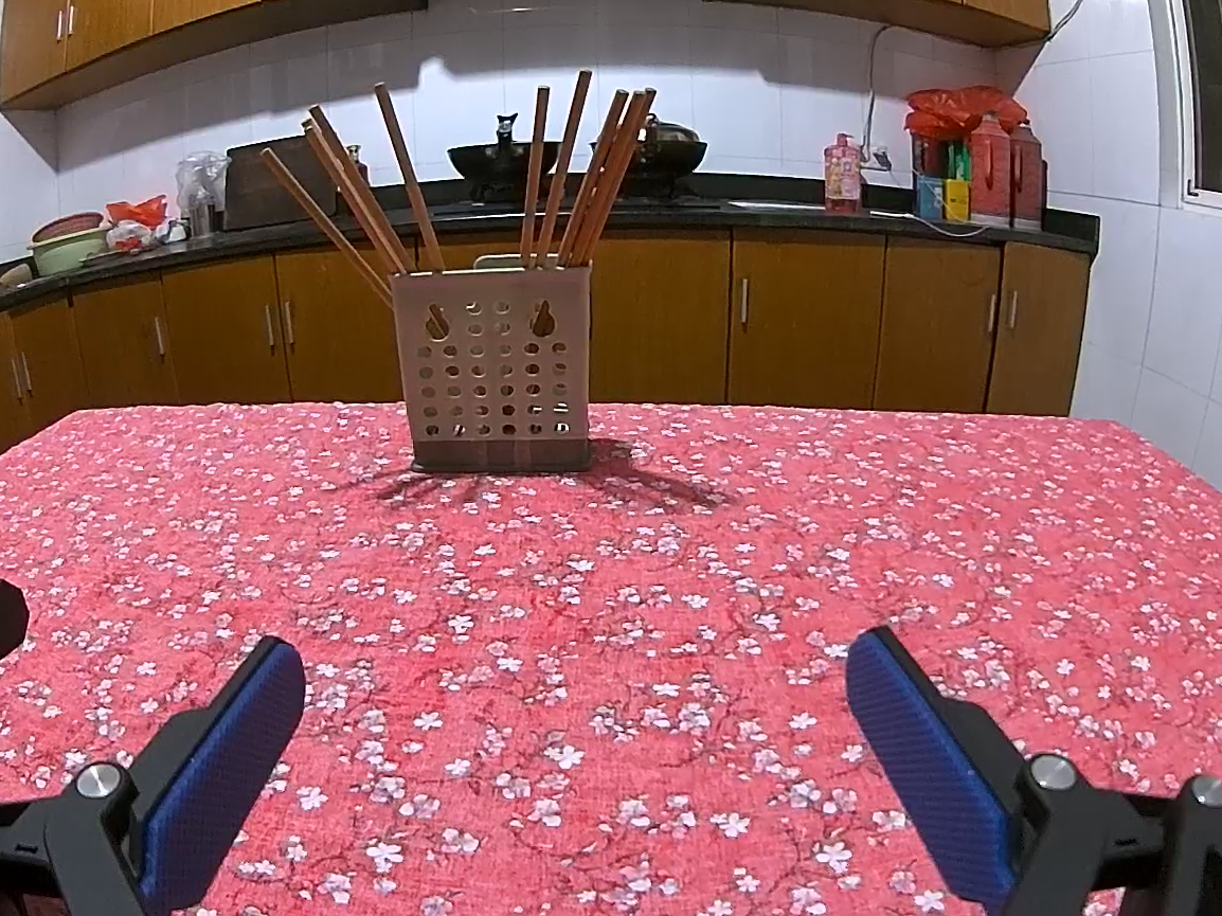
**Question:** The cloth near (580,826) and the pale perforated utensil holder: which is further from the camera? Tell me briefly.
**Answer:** Probably the pale perforated utensil holder.

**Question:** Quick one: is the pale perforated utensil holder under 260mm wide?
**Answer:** yes

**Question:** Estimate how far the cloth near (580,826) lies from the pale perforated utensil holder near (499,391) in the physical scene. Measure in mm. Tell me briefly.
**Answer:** Estimated: 317mm.

